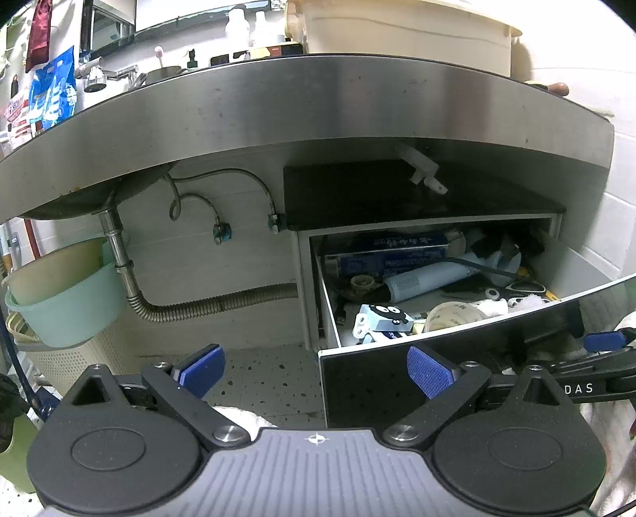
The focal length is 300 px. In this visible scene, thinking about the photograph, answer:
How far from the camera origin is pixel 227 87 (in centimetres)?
18.8

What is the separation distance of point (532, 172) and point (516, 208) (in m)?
0.169

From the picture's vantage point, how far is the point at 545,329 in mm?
199

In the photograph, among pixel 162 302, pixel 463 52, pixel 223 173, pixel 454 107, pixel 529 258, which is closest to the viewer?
pixel 454 107

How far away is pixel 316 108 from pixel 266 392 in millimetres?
818

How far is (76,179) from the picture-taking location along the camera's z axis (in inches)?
7.88

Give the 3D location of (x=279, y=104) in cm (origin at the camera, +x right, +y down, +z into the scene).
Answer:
(-3.2, -13.6, 20.3)

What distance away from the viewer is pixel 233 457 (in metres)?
0.053

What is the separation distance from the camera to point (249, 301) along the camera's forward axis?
0.680 m

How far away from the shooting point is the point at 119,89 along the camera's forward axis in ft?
1.595

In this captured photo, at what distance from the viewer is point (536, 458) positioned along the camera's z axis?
0.043 meters

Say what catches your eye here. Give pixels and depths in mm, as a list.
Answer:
- steel counter [318,107]: 208 mm
- mint basin [68,314]: 440 mm
- corrugated drain hose [207,306]: 633 mm

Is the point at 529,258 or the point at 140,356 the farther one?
the point at 140,356

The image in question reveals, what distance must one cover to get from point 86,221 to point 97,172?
2.333ft

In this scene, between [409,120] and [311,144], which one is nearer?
[409,120]

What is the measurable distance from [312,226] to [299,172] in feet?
1.119

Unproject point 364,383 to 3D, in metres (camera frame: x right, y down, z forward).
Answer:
(0.029, 0.070, 0.183)

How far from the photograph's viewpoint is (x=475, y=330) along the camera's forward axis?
0.173 meters
